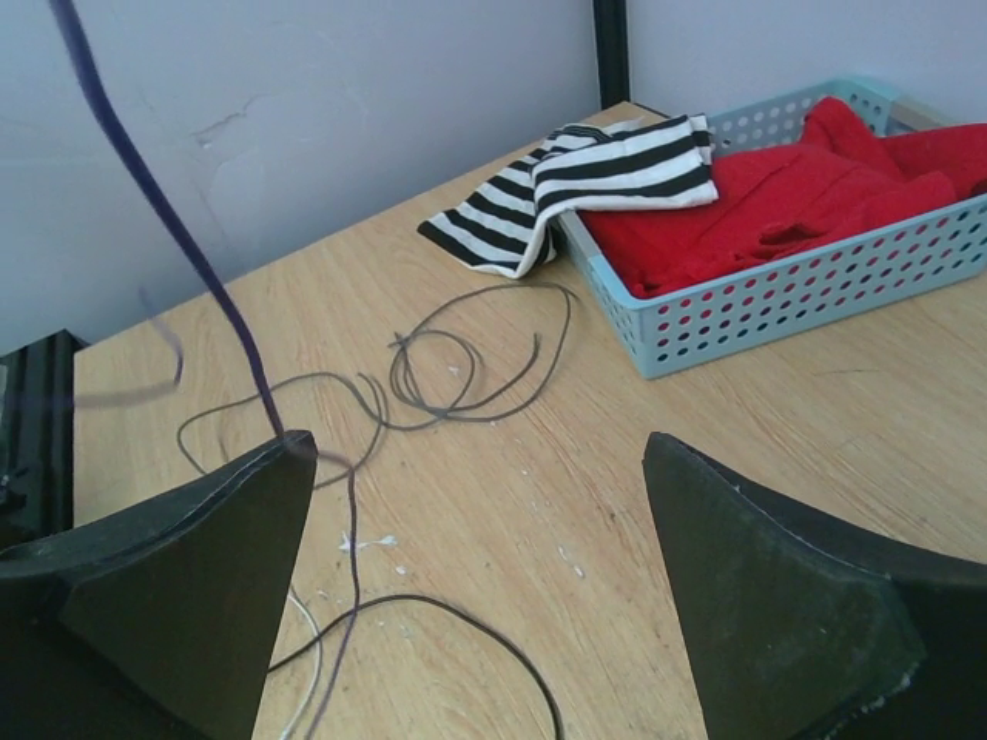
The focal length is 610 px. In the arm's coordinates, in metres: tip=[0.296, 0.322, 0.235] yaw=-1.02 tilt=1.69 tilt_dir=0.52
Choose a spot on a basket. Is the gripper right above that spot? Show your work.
Basket: at (680, 330)
Going straight down, the gripper lands at: (585, 729)
Gap right in the picture ≈ 0.095 m
Gap up in the picture ≈ 0.222 m
Picture right, in the arm's axes = (cos(yaw), sin(yaw)) = (cos(-1.02), sin(-1.02)) = (0.523, -0.852)
Picture up, in the arm's axes = (-sin(yaw), cos(yaw)) = (0.852, 0.523)
Move = gap right · picture right + gap up · picture up = 0.095 · (0.523, -0.852) + 0.222 · (0.852, 0.523) = (0.239, 0.035) m
Goal = tip + move = (0.296, 0.322) + (0.239, 0.035) = (0.535, 0.357) m
Length of the move = √(0.239² + 0.035²) = 0.242 m
Lined up (within 0.02 m)? 0.242 ≥ 0.02, so no
